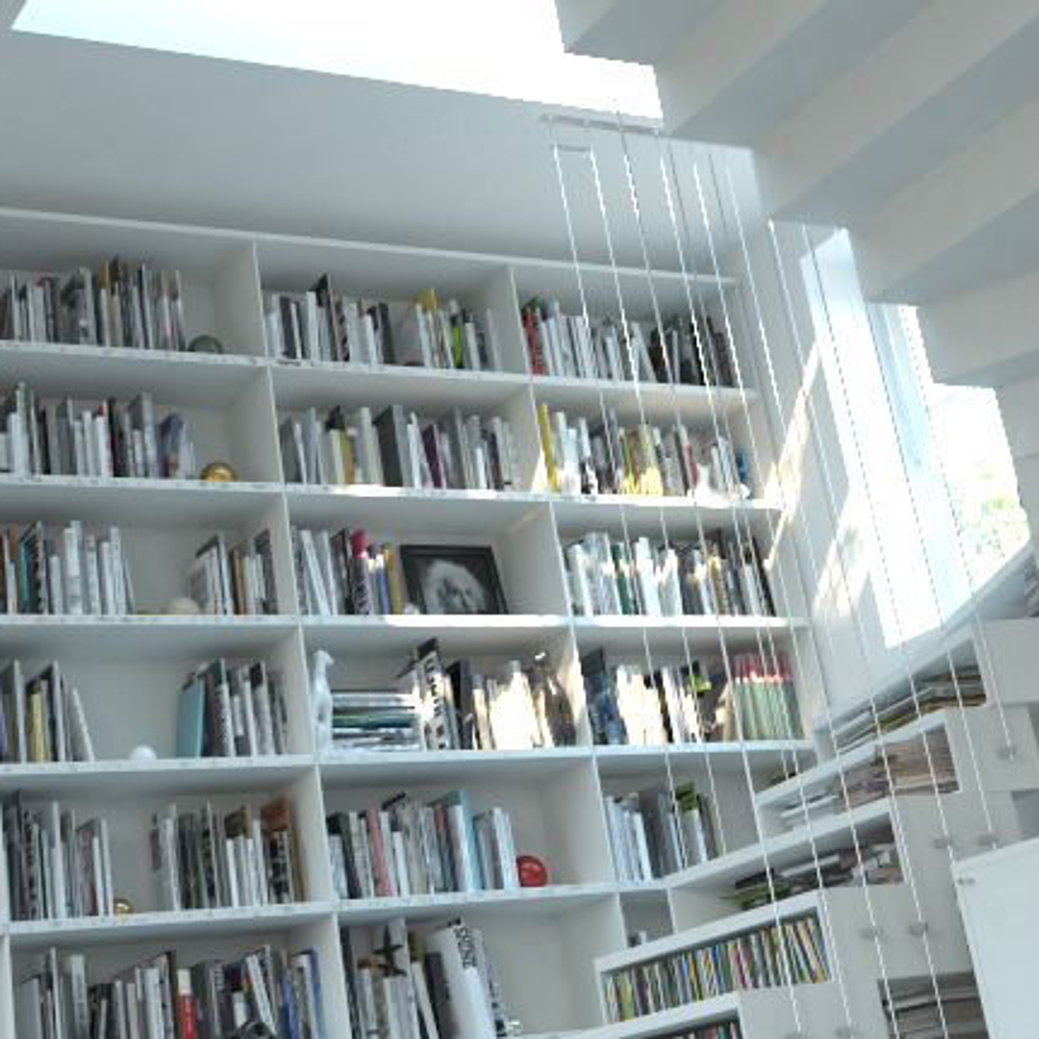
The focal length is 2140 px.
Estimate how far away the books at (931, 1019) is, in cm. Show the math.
Edge pixels: (892, 1025), (982, 1013)
Real size ~ 23.4 cm
Size in the image = sqrt((982 - 892)**2 + (1025 - 1013)**2) = 91 px
Depth = focal length * real size / size in the image = 2140 * 23.4 / 91 = 550.3 cm
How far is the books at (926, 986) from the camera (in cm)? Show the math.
Edge pixels: (881, 989), (976, 984)
Real size ~ 24.8 cm
Size in the image = sqrt((976 - 881)**2 + (989 - 984)**2) = 95 px
Depth = focal length * real size / size in the image = 2140 * 24.8 / 95 = 558.7 cm
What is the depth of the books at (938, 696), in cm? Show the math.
Edge pixels: (877, 707), (984, 689)
Real size ~ 25.4 cm
Size in the image = sqrt((984 - 877)**2 + (707 - 689)**2) = 109 px
Depth = focal length * real size / size in the image = 2140 * 25.4 / 109 = 498.7 cm
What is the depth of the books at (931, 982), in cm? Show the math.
Edge pixels: (884, 992), (976, 982)
Real size ~ 23.9 cm
Size in the image = sqrt((976 - 884)**2 + (992 - 982)**2) = 93 px
Depth = focal length * real size / size in the image = 2140 * 23.9 / 93 = 550.0 cm
